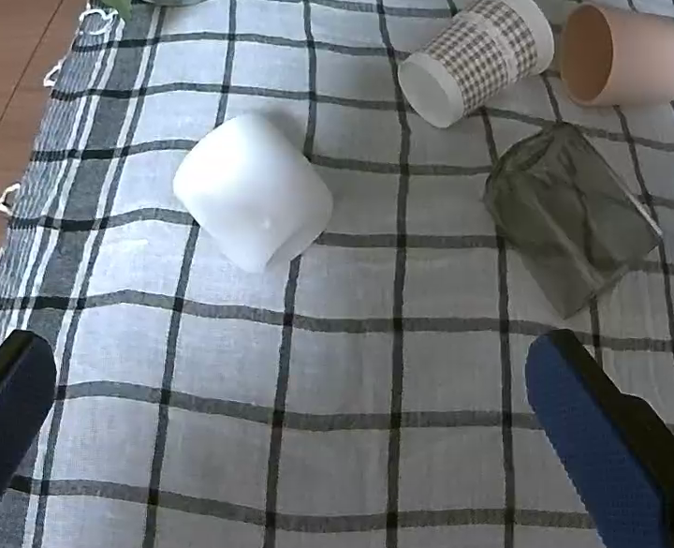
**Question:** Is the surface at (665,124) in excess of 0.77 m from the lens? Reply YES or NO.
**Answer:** NO

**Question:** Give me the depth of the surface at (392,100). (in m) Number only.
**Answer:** 0.381

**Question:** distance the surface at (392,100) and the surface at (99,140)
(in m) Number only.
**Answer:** 0.202

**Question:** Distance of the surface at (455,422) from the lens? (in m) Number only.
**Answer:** 0.292

